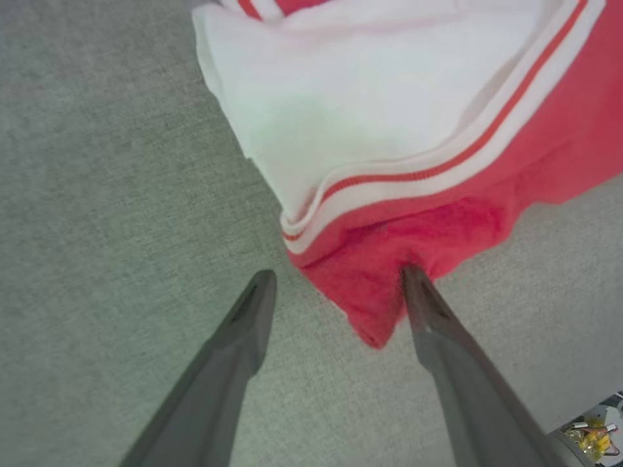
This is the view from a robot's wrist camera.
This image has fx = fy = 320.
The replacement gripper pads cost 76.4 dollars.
**What's the depth to the spot at (73, 338)? Answer in a sentence.**
The z-distance from the camera to the spot at (73, 338) is 13.2cm.

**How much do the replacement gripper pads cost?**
The replacement gripper pads cost 76.4 dollars.

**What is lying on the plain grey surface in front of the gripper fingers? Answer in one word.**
Cloth

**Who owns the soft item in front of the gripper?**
The photo doesn't show who owns it, so I can't tell.

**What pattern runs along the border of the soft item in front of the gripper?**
Red and white stripes

